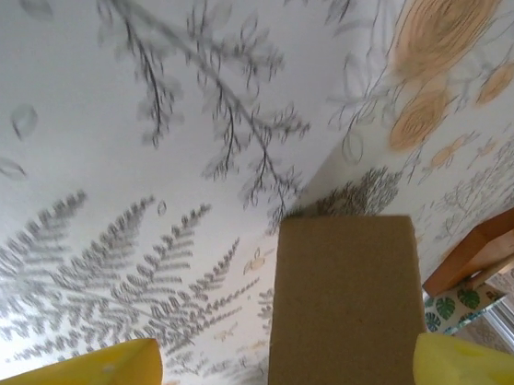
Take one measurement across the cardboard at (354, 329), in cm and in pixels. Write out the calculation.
True size ≈ 4.9 cm
Opposite edges: (272, 329), (424, 329)
Size in pixels = 424 - 272 = 152 px
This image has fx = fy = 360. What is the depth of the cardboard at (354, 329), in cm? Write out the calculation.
Distance from the camera = focal length * true size / size in pixels = 360 * 4.9 / 152 = 11.6 cm
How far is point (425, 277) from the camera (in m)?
0.389
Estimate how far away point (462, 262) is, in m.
0.346
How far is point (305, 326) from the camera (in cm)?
11.8
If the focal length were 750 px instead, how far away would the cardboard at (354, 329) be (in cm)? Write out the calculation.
Distance from the camera = focal length * true size / size in pixels = 750 * 4.9 / 152 = 24.2 cm
